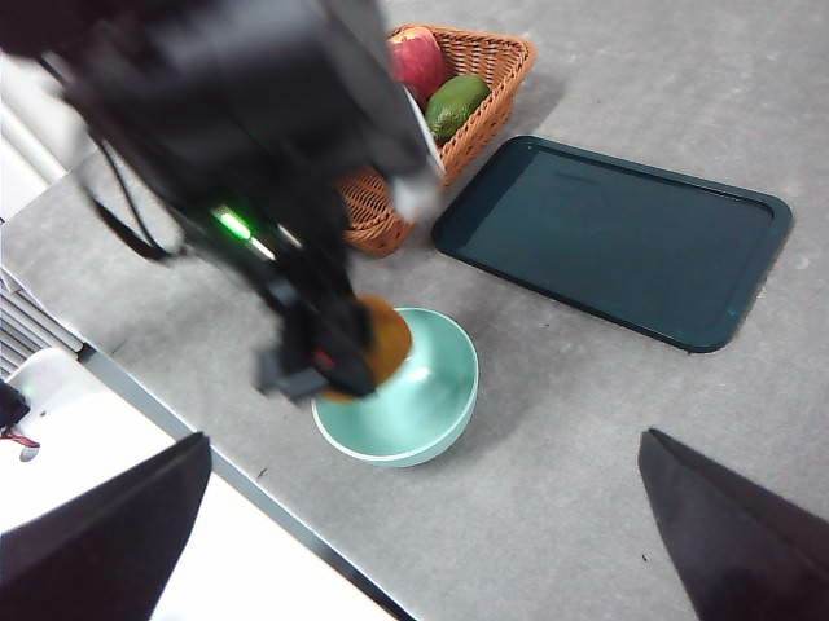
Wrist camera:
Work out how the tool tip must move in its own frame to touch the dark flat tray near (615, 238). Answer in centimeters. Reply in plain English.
The TCP reaches the dark flat tray near (615, 238) after a tool-frame translation of 16.0 cm right, 5.1 cm down and 37.6 cm forward.

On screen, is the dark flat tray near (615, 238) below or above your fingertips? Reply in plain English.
The dark flat tray near (615, 238) appears above the fingertips in the photo.

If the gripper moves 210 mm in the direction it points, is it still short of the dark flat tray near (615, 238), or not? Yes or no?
yes

